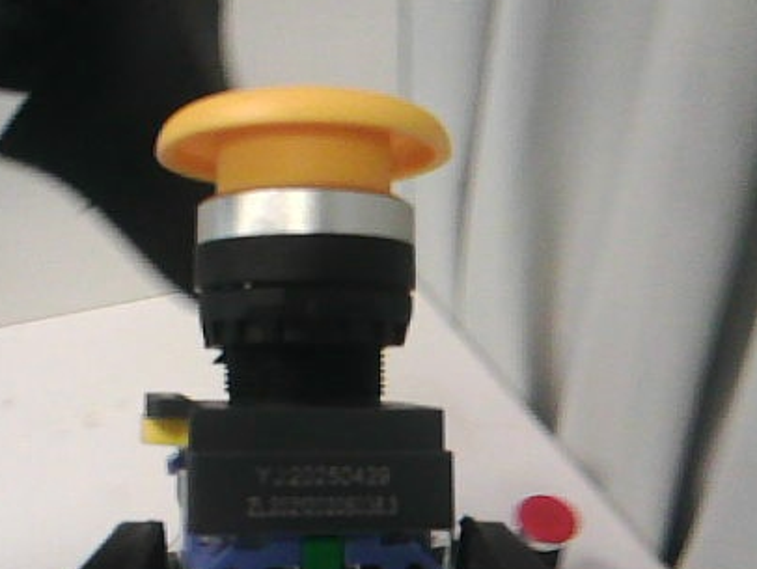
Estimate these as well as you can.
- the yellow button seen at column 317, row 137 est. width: 0.4 inches.
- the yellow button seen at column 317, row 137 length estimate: 1.4 inches.
